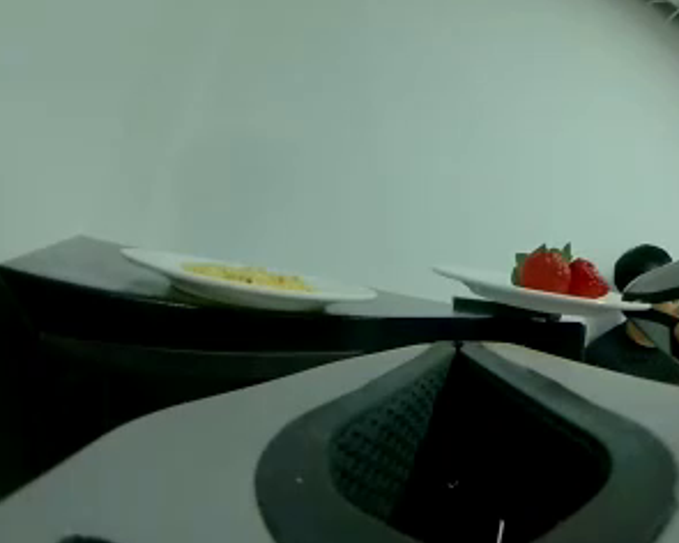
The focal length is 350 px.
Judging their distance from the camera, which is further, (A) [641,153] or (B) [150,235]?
(A) [641,153]

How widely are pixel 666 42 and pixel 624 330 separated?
63.34 inches

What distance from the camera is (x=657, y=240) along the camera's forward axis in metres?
1.083

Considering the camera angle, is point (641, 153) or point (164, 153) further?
point (641, 153)

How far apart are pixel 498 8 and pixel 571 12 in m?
0.411

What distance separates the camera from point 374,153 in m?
0.943

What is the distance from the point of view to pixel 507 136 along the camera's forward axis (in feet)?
3.208

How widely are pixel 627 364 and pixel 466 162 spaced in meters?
0.832

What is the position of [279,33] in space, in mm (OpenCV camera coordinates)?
(-212, -661, 877)

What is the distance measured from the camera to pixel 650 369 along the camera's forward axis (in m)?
0.826

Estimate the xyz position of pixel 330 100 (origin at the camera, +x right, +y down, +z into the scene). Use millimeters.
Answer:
(-45, -471, 913)

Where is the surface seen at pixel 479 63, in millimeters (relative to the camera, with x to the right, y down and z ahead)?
(440, -688, 946)

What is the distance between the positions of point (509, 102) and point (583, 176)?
406mm

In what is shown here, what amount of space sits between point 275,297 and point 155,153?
2.762 feet

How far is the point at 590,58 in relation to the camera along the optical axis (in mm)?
983

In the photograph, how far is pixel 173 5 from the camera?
761 mm

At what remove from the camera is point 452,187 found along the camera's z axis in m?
0.974

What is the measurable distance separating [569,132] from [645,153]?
476 mm

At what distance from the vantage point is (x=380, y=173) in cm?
94.9

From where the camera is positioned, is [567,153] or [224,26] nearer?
[224,26]

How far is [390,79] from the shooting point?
3.034ft
